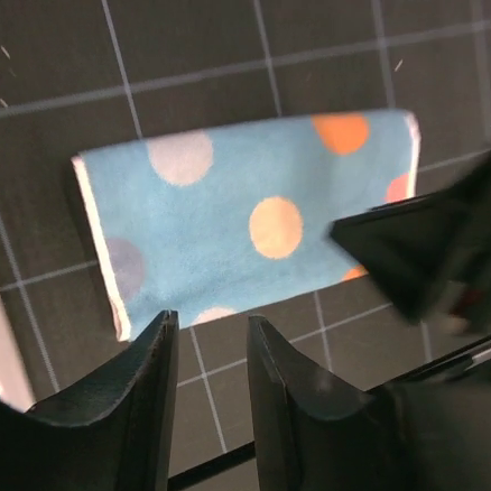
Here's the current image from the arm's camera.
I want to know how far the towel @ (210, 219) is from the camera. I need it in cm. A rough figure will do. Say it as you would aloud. thirty-one centimetres
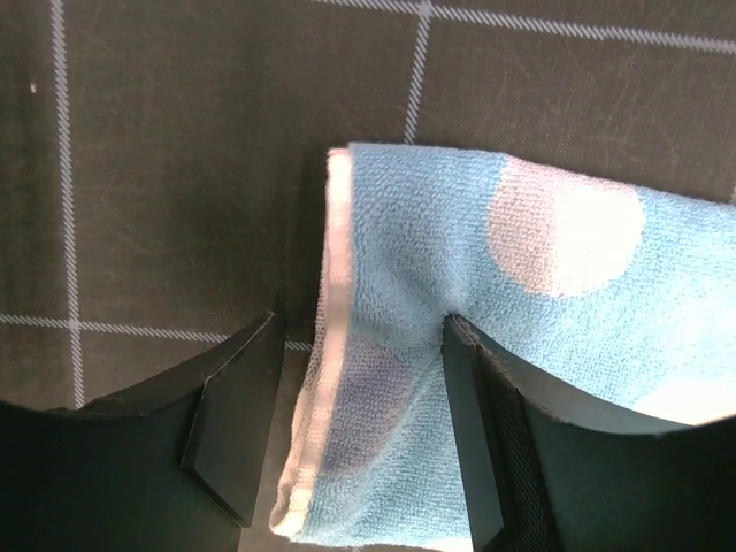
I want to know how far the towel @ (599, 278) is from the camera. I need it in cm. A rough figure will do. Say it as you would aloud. fourteen centimetres
